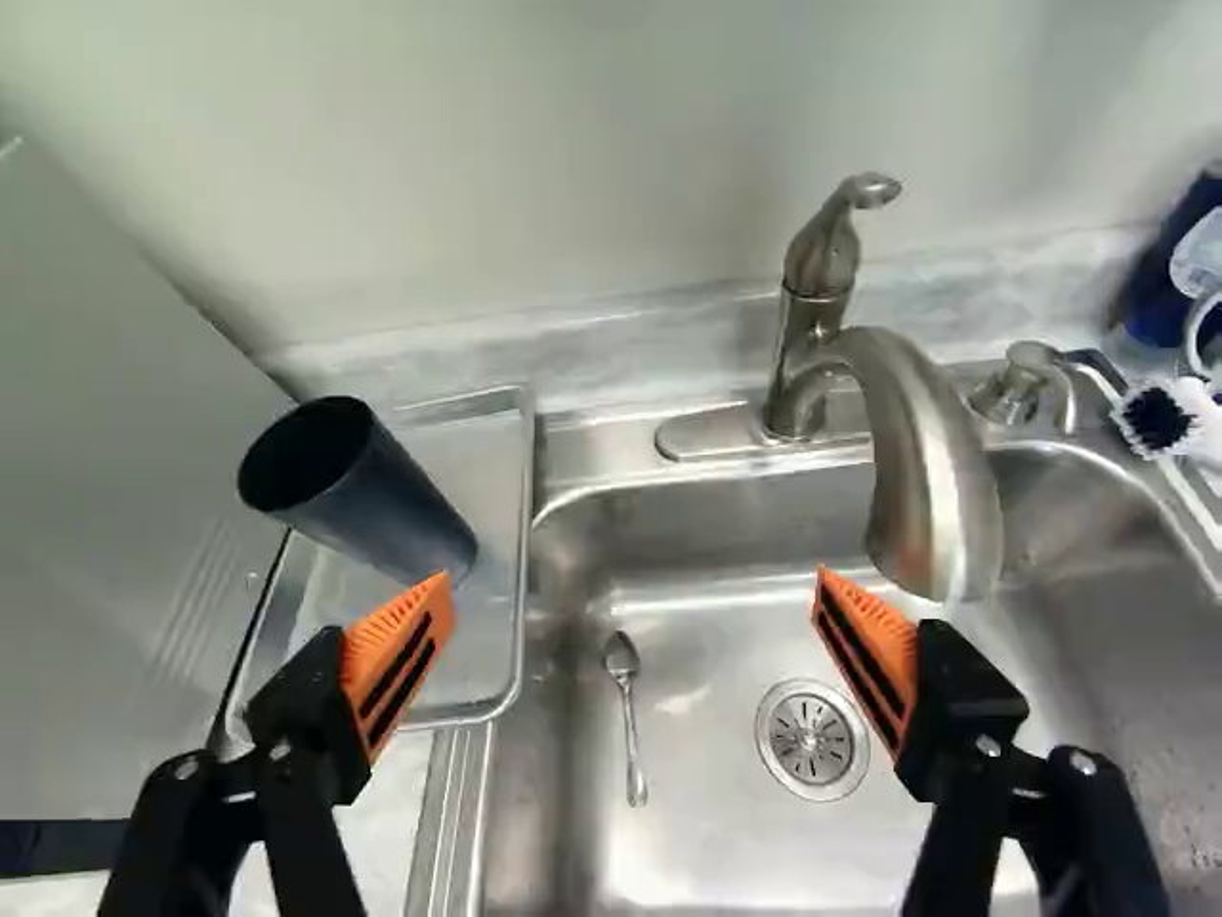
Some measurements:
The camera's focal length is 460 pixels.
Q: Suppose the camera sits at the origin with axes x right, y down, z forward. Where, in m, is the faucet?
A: (0.123, 0.014, 0.181)
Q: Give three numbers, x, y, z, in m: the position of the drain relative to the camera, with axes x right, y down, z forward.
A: (0.197, 0.281, 0.485)
